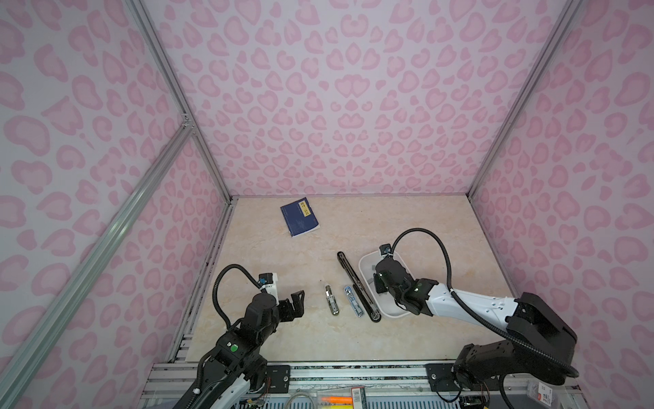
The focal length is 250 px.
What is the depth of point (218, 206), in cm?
120.5
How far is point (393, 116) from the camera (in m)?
0.97
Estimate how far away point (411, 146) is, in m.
1.07
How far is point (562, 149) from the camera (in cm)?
77.5
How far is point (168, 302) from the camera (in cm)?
85.4
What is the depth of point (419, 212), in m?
1.17
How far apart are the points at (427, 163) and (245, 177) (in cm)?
83.4
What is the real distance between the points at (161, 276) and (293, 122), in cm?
70.7
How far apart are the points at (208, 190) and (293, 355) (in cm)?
77.1
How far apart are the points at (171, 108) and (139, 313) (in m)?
0.66
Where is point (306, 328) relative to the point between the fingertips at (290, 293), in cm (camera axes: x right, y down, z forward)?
4.9, 12.6, 3.6
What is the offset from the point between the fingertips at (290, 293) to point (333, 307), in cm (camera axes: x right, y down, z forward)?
13.7, 6.7, 6.8
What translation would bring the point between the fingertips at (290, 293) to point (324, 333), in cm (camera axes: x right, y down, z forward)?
10.9, 13.8, 2.8
